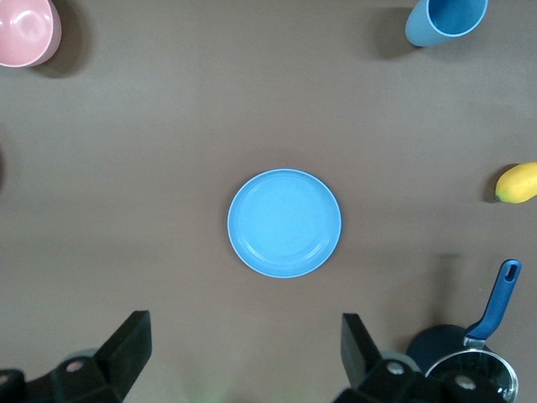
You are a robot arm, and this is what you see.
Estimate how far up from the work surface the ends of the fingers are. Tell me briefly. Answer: The drop is 0.427 m.
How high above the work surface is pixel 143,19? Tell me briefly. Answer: It's 0.000 m up.
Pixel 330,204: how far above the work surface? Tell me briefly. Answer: Its height is 0.016 m.
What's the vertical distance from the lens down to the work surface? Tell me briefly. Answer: The camera is at 0.574 m.
